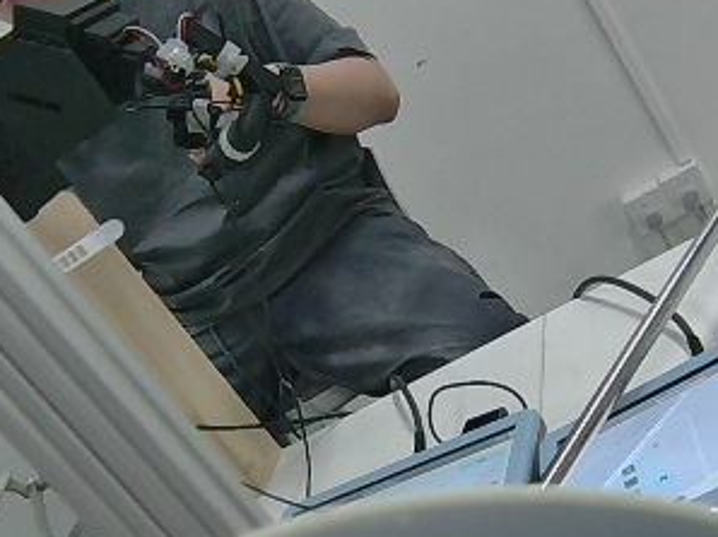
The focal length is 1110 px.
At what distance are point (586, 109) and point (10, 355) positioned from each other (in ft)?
6.567

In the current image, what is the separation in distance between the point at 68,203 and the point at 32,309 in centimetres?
80.3

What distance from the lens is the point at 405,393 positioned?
1.160m

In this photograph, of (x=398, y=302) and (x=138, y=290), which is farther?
(x=398, y=302)

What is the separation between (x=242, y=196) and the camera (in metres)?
1.528

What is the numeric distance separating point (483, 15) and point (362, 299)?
1042 millimetres

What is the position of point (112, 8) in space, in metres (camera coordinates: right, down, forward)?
(-0.241, -0.253, 1.141)

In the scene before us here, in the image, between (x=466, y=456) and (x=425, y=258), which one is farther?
(x=425, y=258)

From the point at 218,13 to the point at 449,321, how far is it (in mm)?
549

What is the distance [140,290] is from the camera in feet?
4.146

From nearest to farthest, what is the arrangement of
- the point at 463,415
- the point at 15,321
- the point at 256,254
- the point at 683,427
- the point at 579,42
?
the point at 15,321, the point at 683,427, the point at 463,415, the point at 256,254, the point at 579,42

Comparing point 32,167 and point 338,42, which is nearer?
point 32,167

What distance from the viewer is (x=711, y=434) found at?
0.781m

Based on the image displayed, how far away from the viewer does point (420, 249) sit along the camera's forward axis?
4.816 feet

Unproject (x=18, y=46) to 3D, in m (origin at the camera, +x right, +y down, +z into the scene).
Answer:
(-0.317, -0.204, 1.084)

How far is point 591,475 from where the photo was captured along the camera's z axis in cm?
83.0

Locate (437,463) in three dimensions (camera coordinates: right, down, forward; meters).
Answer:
(0.071, 0.178, 1.002)

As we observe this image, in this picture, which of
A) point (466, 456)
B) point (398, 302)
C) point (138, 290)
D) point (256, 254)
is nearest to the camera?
point (466, 456)

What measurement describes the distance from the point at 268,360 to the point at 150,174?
30.3 centimetres

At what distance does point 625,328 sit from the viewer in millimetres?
1064

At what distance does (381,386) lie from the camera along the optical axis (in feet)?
4.542

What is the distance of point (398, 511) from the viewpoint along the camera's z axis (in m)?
0.141

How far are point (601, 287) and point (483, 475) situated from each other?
331mm
